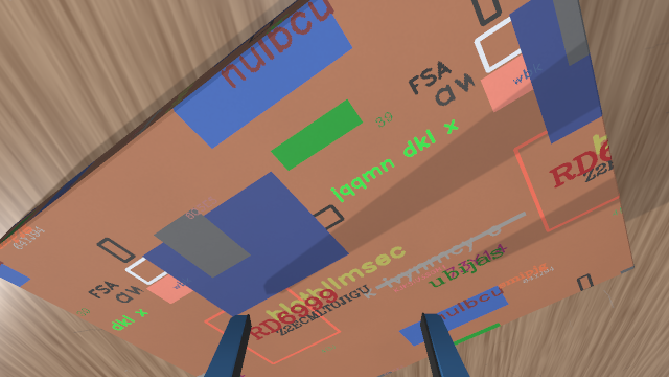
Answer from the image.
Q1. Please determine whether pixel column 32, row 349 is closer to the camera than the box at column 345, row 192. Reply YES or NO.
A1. NO

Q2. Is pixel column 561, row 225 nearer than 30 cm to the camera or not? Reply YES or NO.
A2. YES

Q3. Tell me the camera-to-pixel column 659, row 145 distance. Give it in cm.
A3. 13.0 cm

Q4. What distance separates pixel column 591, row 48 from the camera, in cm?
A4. 10.7 cm

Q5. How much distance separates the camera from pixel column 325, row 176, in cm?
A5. 9.9 cm

